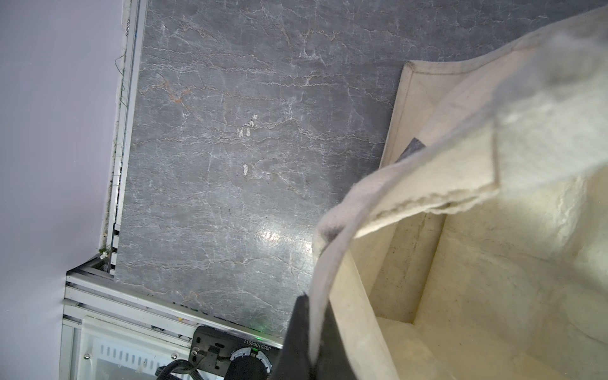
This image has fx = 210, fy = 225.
How far from the camera would you say point x=370, y=53 is?
Answer: I'd estimate 265 millimeters.
Can you tell me which is farther away, point x=74, y=234 or point x=514, y=279?
Answer: Point x=74, y=234.
Estimate the camera's range to point x=283, y=279.
Answer: Somewhere near 324 millimeters.
depth of point x=152, y=67
Answer: The depth is 286 millimeters.
Tell me how far into the scene point x=268, y=41 sits, measured from the camera.
Answer: Its depth is about 270 millimeters.
